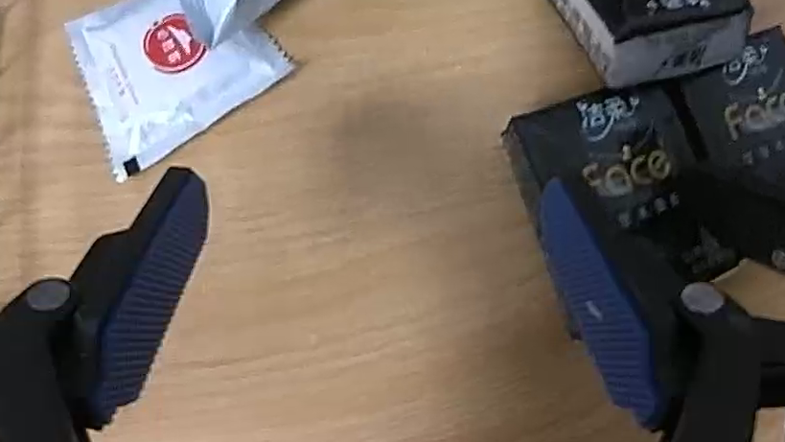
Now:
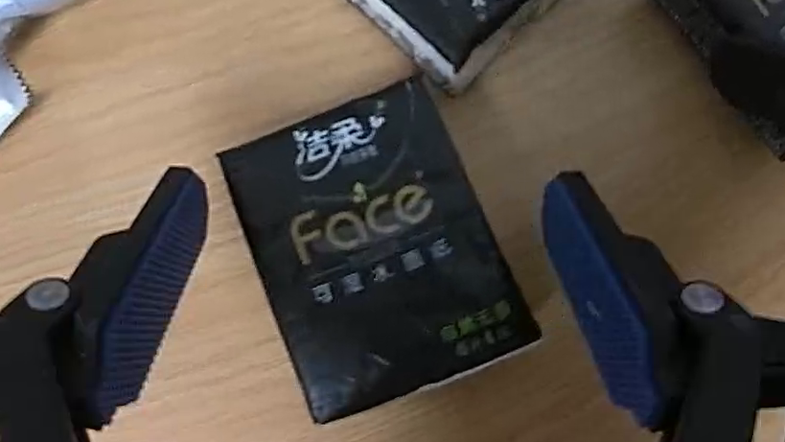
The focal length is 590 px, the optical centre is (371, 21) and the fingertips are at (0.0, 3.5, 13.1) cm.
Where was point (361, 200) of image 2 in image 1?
[627, 158]
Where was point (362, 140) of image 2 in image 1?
[626, 114]
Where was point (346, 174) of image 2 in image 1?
[617, 138]
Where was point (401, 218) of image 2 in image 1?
[652, 174]
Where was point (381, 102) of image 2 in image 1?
[632, 90]
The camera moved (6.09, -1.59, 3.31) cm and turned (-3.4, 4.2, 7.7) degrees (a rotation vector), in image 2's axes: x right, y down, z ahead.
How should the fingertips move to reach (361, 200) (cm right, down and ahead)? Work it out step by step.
Match in image 1: (627, 158)
Lens distortion: too large to triangulate
Depth ≈ 11.3 cm
Right of the camera = (x − centre x) × depth / focal length = (361 − 371) × 11.3 / 590 = -0.2 cm
Down from the camera = (y − centre y) × depth / focal length = (200 − 21) × 11.3 / 590 = 3.4 cm
From the fingertips = (right, down, depth) − fingertips = (-0.2, 3.4, 11.3) − (0.0, 3.5, 13.1) = (-0.2, -0.1, -1.8) cm
If I closed now, would that point be between the fingertips? yes
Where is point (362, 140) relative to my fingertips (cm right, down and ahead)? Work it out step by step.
Match in image 1: (626, 114)
Lens distortion: too large to triangulate
Depth ≈ 11.8 cm
Right of the camera = (x − centre x) × depth / focal length = (362 − 371) × 11.8 / 590 = -0.2 cm
Down from the camera = (y − centre y) × depth / focal length = (140 − 21) × 11.8 / 590 = 2.4 cm
From the fingertips = (right, down, depth) − fingertips = (-0.2, 2.4, 11.8) − (0.0, 3.5, 13.1) = (-0.2, -1.1, -1.3) cm
If I closed now, would that point be between the fingertips? maybe
